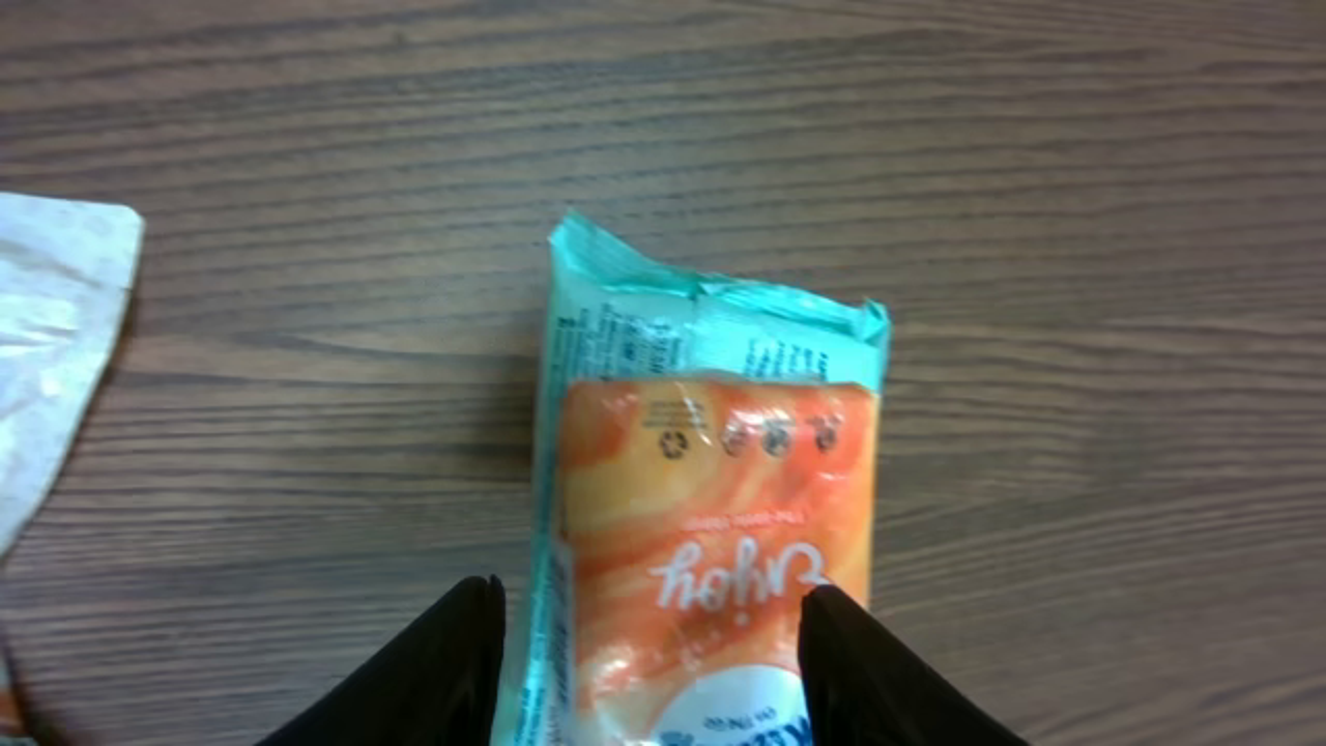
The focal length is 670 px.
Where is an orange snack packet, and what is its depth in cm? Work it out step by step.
Position in the image: (715, 469)
Opposite edges: (570, 562), (869, 562)
Apparent size = 869 − 570 = 299 px
Actual size ≈ 5.2 cm
Distance = focal length × actual size ÷ apparent size = 670 × 5.2 ÷ 299 = 11.7 cm
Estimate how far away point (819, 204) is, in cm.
25.8
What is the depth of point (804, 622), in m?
0.093
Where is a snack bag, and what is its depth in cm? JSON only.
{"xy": [655, 322], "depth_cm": 13.5}
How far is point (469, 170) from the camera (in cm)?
23.2
